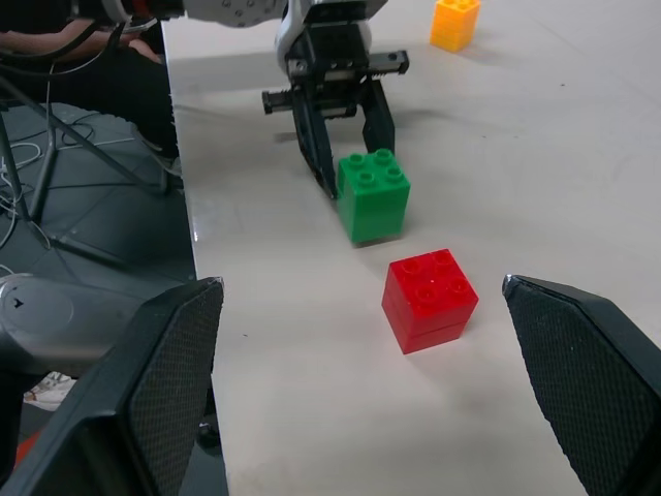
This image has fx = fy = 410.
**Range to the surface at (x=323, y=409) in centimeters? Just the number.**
17.9

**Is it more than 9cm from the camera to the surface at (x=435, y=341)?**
yes

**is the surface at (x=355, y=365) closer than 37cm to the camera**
yes

